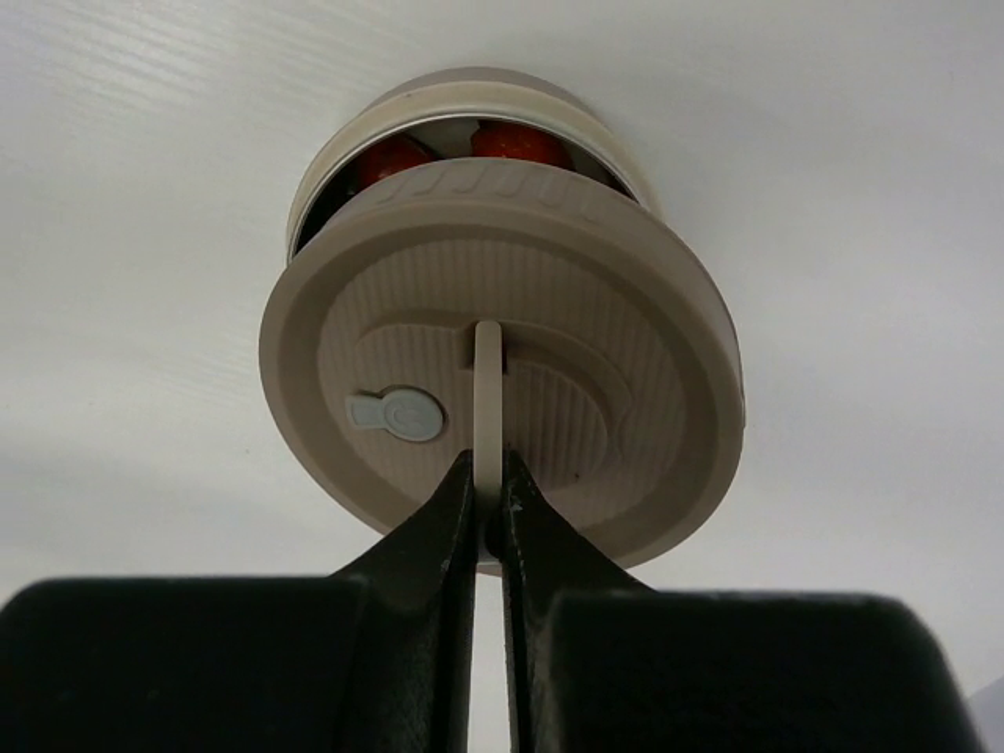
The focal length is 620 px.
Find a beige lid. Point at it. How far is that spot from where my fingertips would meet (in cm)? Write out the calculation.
Where the fingertips would meet: pixel (486, 465), depth ≈ 14.9 cm
Beige lid: pixel (622, 388), depth ≈ 13.5 cm
Ahead = object depth − fingertip depth = 13.5 − 14.9 = -1.4 cm
Right of the fingertips ≈ 3.0 cm
Down from the fingertips ≈ -1.9 cm
Distance = √(ahead² + right² + down²) = √((-1.4)² + 3.0² + (-1.9)²) = 3.8 cm
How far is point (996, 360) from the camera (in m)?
0.253
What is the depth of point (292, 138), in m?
0.202
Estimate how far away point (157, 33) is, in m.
0.184
